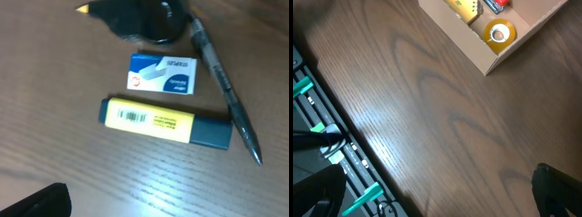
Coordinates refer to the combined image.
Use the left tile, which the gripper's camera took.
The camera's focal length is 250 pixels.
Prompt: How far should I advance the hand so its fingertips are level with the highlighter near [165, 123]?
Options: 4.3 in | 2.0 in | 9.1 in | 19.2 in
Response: 4.3 in

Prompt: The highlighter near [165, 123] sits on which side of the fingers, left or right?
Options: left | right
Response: left

